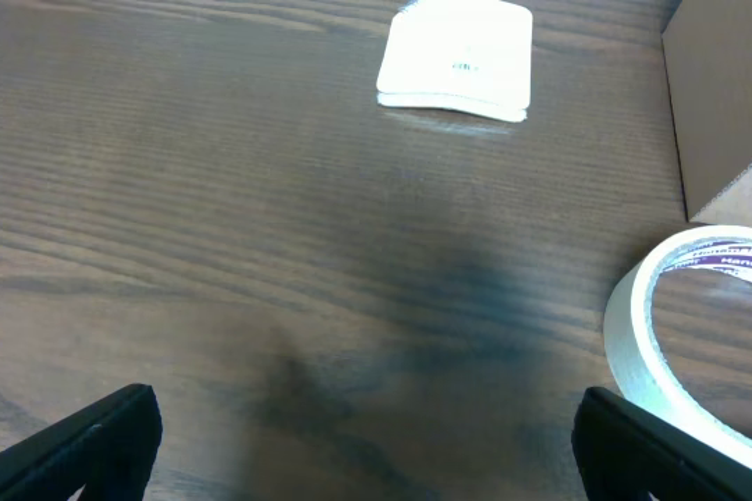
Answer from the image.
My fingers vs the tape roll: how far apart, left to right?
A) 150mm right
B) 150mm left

A

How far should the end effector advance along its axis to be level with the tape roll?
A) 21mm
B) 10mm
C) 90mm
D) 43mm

C

